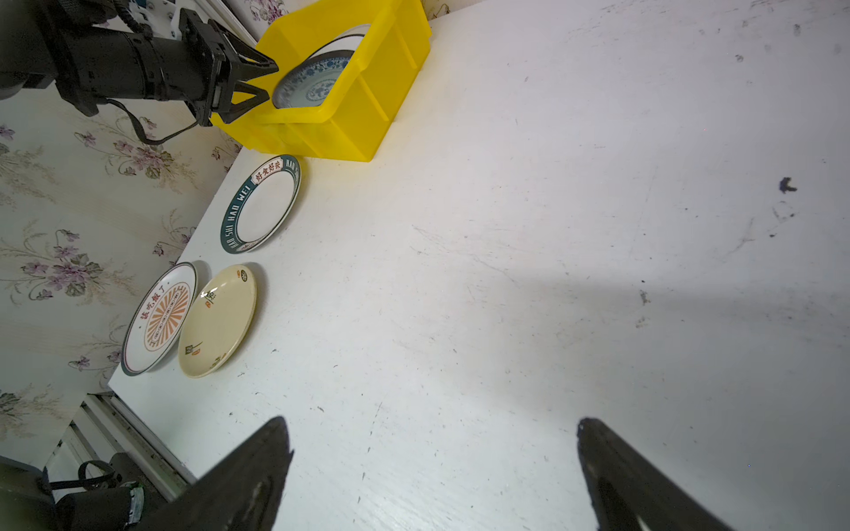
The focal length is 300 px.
(1) I'm teleoperating. How do I nudge the gripper in its own frame to get to the yellow plastic bin near <338, 129>? Answer in metres.
Solution: 0.111 m to the left, 0.059 m up and 0.343 m forward from the fingertips.
